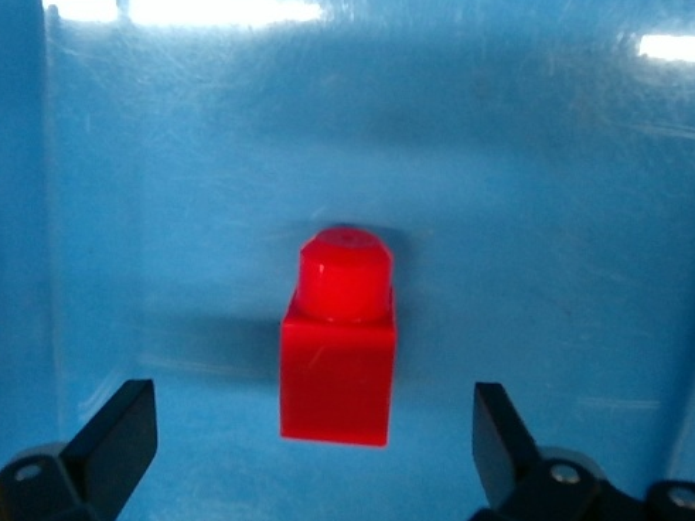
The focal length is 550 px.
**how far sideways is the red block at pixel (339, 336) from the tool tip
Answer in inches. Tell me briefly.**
Close to 0.3 inches right.

